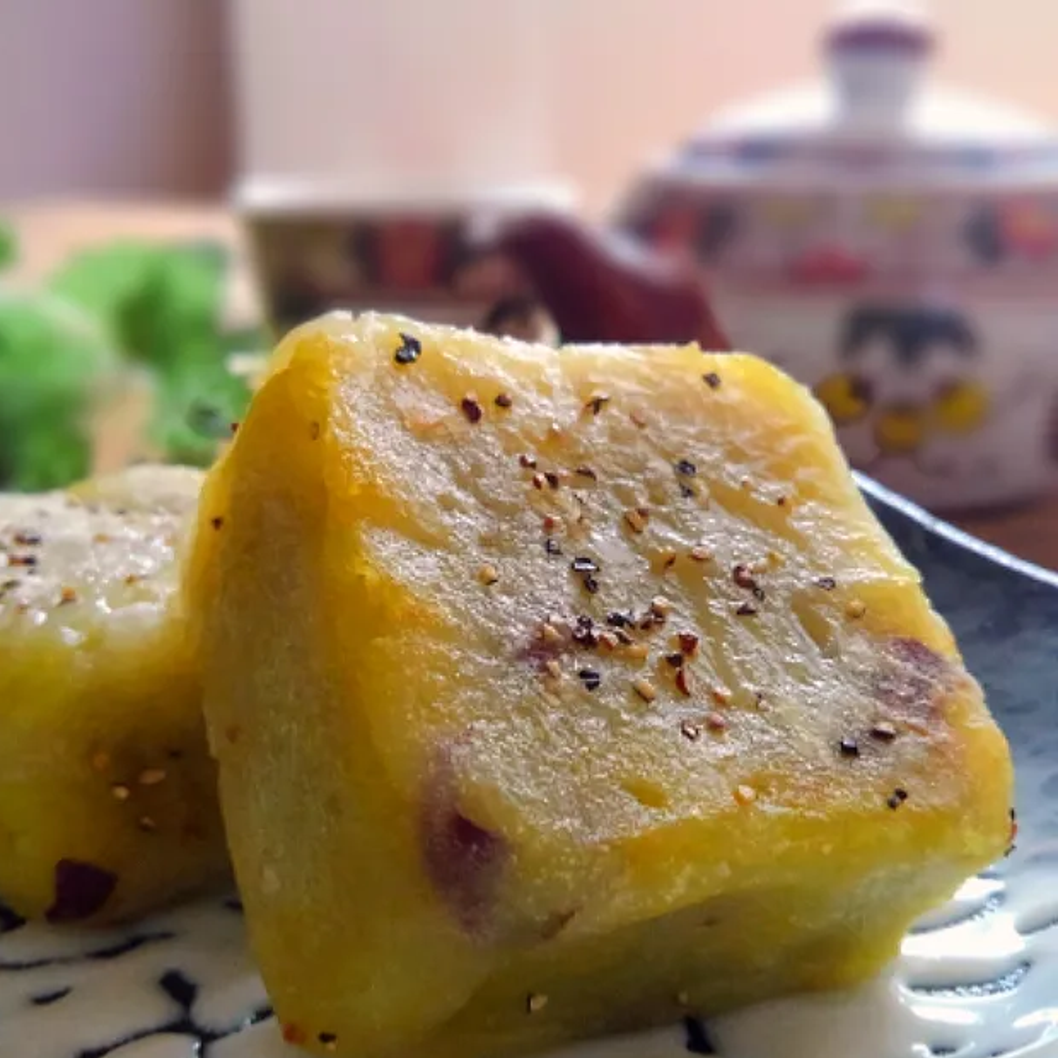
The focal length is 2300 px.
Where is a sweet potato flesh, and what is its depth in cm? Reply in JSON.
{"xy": [563, 691], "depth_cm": 14.7}
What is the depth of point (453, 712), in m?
0.14
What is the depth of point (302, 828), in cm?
14.8
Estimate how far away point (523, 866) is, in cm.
14.1
